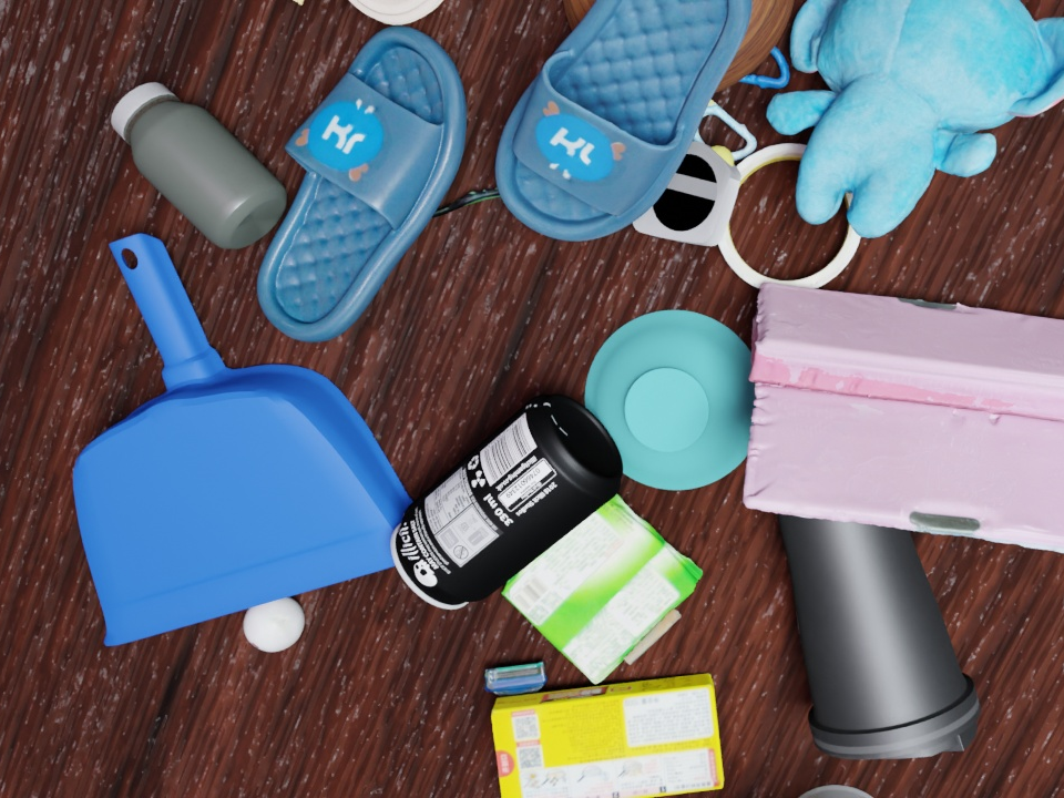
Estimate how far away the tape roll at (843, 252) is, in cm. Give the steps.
Endpoints: (789, 142), (789, 286)
True size ≈ 9.2 cm
Apparent size = 286 - 142 = 144 px
Focal length ≈ 1020 px
Depth = focal length × true size / apparent size = 1020 × 9.2 / 144 = 65.2 cm
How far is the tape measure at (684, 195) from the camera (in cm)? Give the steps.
Endpoints: (725, 147), (658, 238)
True size ≈ 7.1 cm
Apparent size = √((725 - 658)² + (238 - 147)²) = 113 px
Depth = focal length × true size / apparent size = 1020 × 7.1 / 113 = 64.1 cm
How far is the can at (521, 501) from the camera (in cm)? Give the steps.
Endpoints: (407, 586), (602, 423)
True size ≈ 16.3 cm
Apparent size = √((602 - 407)² + (586 - 423)²) = 254 px
Depth = focal length × true size / apparent size = 1020 × 16.3 / 254 = 65.5 cm
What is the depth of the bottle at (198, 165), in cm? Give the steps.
Endpoints: (126, 93), (266, 233)
True size ≈ 13.0 cm
Apparent size = √((266 - 126)² + (233 - 93)²) = 198 px
Depth = focal length × true size / apparent size = 1020 × 13.0 / 198 = 67.0 cm
